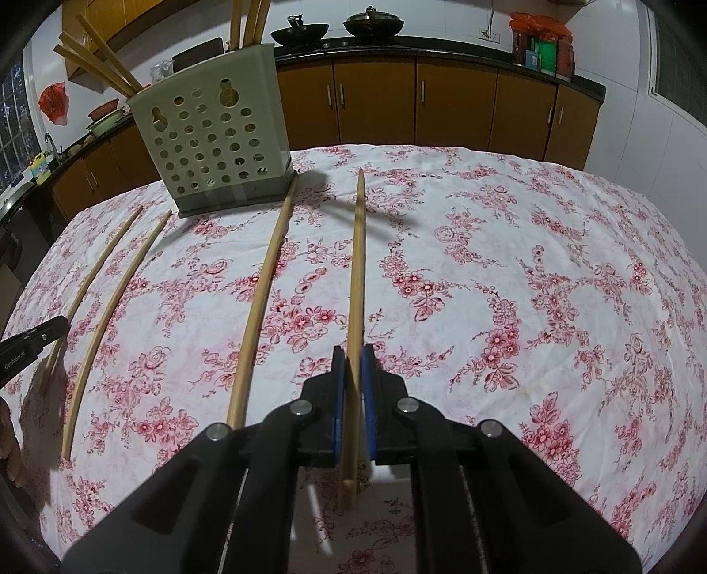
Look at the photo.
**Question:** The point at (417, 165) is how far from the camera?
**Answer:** I'd estimate 262 millimeters.

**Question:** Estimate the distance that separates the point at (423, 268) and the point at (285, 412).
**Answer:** 124 millimeters

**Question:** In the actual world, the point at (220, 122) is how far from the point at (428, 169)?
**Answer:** Best guess: 206 millimeters.

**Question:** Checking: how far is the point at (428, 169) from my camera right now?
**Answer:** Maybe 257 millimeters.

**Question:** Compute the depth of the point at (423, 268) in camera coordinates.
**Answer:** Its depth is about 167 millimeters.

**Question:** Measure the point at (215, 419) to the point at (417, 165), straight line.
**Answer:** roughly 283 millimeters

